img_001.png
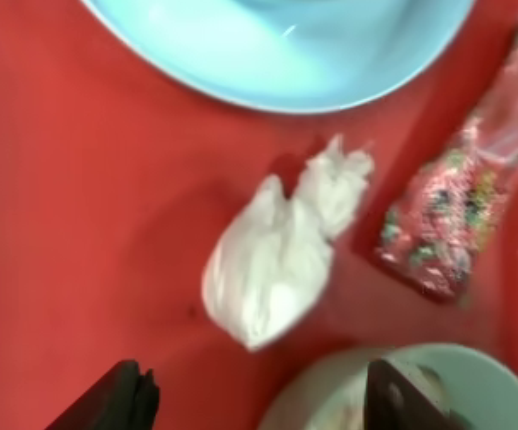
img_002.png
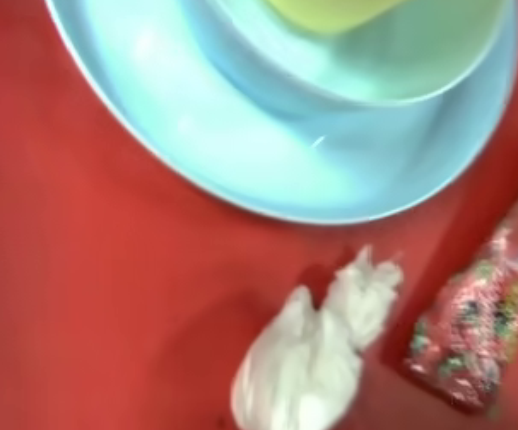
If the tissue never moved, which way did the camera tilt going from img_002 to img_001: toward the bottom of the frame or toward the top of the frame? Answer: toward the bottom of the frame
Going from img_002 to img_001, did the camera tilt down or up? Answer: down
